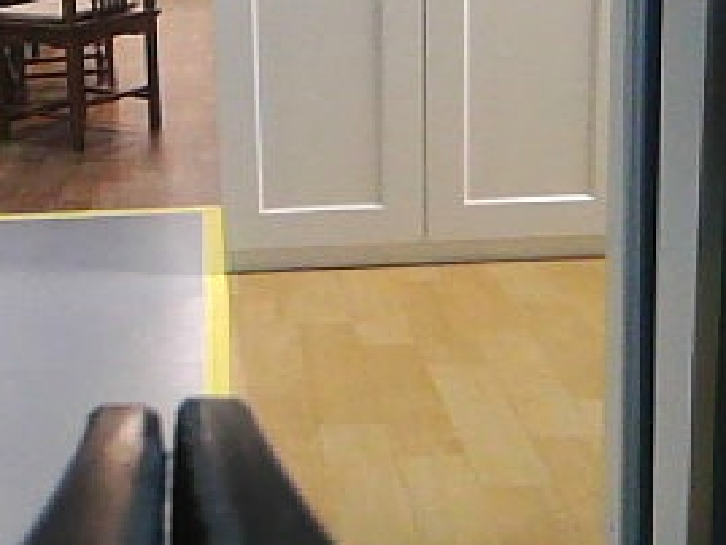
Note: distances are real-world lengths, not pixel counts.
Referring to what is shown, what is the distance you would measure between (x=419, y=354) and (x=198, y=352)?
0.459 meters

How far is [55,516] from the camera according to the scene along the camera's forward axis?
0.093 metres

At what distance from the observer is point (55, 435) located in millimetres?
2446

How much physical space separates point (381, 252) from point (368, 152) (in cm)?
25.5

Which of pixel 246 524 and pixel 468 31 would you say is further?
pixel 468 31

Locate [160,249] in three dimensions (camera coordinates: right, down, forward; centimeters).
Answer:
(-53.3, -5.8, 351.3)

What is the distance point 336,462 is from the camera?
2.364m

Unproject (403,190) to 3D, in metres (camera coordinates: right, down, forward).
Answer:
(0.100, -0.206, 3.373)

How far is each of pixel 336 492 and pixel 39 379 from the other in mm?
765

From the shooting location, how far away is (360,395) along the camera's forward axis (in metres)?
2.636

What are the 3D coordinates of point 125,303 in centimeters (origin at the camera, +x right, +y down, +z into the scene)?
(-55.7, 7.7, 312.6)

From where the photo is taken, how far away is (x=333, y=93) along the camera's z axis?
10.781 ft

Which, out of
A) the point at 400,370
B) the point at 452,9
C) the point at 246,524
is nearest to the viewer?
the point at 246,524

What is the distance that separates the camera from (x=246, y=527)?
0.096m

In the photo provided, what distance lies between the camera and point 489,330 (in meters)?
2.938

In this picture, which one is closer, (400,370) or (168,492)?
(168,492)

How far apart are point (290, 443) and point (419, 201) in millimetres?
1098

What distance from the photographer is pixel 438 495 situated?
7.400ft

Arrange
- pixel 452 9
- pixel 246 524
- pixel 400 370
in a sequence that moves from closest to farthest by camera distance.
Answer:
1. pixel 246 524
2. pixel 400 370
3. pixel 452 9

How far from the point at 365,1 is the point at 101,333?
102.1cm

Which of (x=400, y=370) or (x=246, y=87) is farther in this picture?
(x=246, y=87)

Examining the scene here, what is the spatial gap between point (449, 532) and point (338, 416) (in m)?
0.448

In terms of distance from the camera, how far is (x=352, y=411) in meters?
2.569
